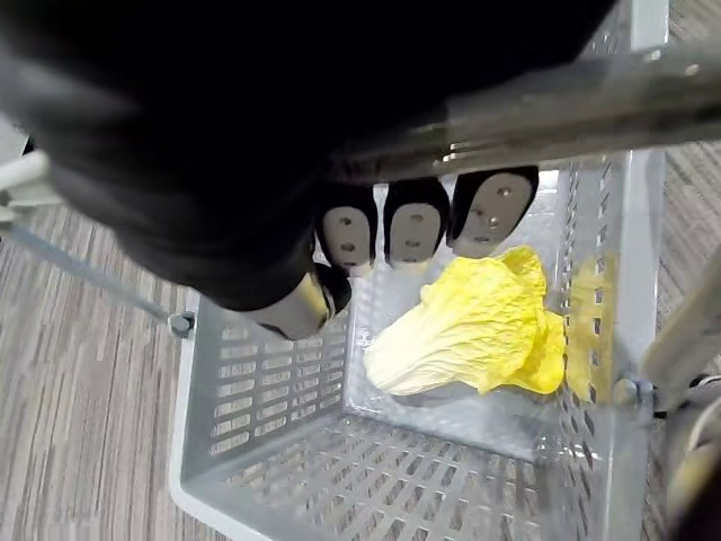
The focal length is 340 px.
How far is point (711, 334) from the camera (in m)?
0.07
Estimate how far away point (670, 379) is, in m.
0.09
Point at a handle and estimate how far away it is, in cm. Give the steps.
Pixel: (541, 108)
Edges: (520, 78), (531, 164)
Size in pixels = sqrt((531 - 520)**2 + (164 - 78)**2) = 87 px
Real size ~ 1.4 cm
Depth = focal length * real size / size in pixels = 340 * 1.4 / 87 = 5.5 cm
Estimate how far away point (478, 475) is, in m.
0.31
